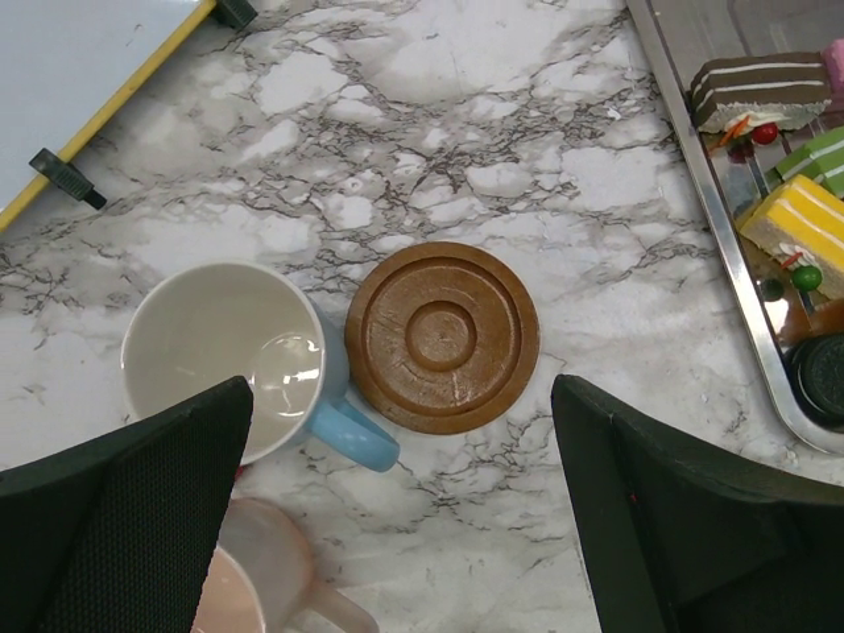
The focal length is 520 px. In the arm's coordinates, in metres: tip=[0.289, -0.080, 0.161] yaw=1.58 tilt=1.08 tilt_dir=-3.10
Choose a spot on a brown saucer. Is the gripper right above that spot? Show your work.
Brown saucer: at (441, 323)
Spot straight below the gripper: (427, 408)
Error right in the image: about 0.008 m
Error up in the image: about 0.048 m
Image right, in the arm's axes = (cos(yaw), sin(yaw)) = (cos(1.58), sin(1.58)) = (-0.009, 1.000)
Image up, in the arm's axes = (-sin(yaw), cos(yaw)) = (-1.000, -0.009)
Move = error right * image right + error up * image up = 0.008 * (-0.009, 1.000) + 0.048 * (-1.000, -0.009) = (-0.048, 0.008) m
New position = tip + move = (0.289, -0.080) + (-0.048, 0.008) = (0.241, -0.072) m
Length of the move = sqrt((-0.048)^2 + 0.008^2) = 0.049 m
Lined up (within 0.02 m)? 0.049 >= 0.02, so no
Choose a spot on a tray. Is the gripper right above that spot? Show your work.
Tray: at (683, 33)
Spot straight below the gripper: (427, 408)
Error right in the image: about 0.165 m
Error up in the image: about 0.231 m
Image right, in the arm's axes = (cos(yaw), sin(yaw)) = (cos(1.58), sin(1.58)) = (-0.009, 1.000)
Image up, in the arm's axes = (-sin(yaw), cos(yaw)) = (-1.000, -0.009)
Move = error right * image right + error up * image up = 0.165 * (-0.009, 1.000) + 0.231 * (-1.000, -0.009) = (-0.232, 0.163) m
New position = tip + move = (0.289, -0.080) + (-0.232, 0.163) = (0.057, 0.083) m
Length of the move = sqrt((-0.232)^2 + 0.163^2) = 0.284 m
Lined up (within 0.02 m)? 0.284 >= 0.02, so no
